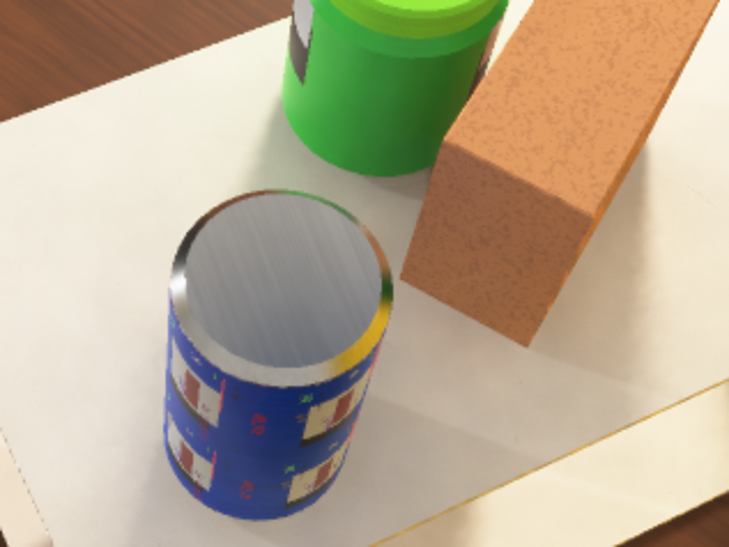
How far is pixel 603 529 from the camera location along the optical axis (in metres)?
0.81

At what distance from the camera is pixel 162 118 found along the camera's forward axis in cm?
62.5

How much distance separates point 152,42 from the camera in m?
0.92

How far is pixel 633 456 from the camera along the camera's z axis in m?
0.83

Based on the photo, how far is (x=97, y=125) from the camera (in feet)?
2.03
